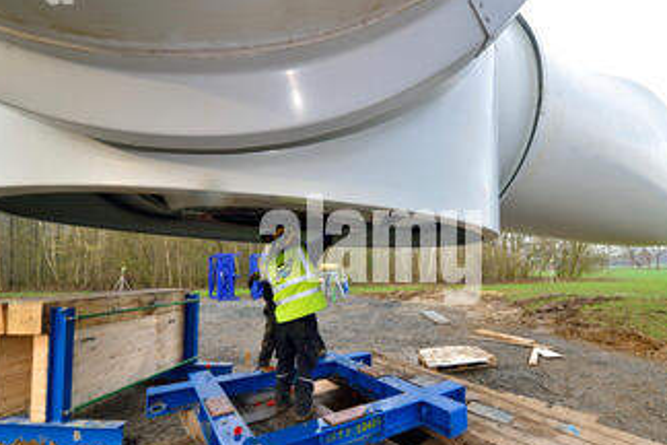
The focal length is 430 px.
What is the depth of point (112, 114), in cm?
171.3
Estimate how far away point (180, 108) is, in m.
1.75
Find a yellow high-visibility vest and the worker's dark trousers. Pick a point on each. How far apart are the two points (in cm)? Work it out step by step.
Yellow high-visibility vest: at (293, 285), depth ≈ 393.7 cm
Worker's dark trousers: at (297, 361), depth ≈ 405.1 cm
Gap in the image plane ≈ 71.3 cm
Depth gap = 405.1 − 393.7 = 11.4 cm
Total distance = √(gap in the image plane² + depth gap²) = √(71.3² + 11.4²) = 72.2 cm
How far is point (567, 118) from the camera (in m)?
2.62
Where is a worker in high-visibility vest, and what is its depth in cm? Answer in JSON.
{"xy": [295, 320], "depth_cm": 403.8}
